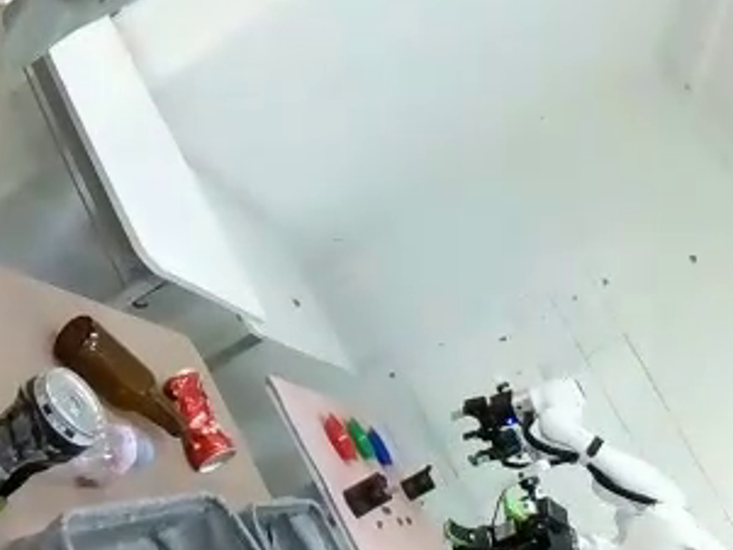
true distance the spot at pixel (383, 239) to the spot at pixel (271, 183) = 1.0 meters.
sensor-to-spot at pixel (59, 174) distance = 2.1 meters.
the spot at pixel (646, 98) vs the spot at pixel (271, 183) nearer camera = The spot at pixel (271, 183).
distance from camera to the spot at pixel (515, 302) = 3.9 meters.
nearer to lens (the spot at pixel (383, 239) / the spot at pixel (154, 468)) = The spot at pixel (154, 468).
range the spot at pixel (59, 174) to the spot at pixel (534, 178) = 2.5 meters.
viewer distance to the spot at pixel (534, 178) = 4.0 meters.
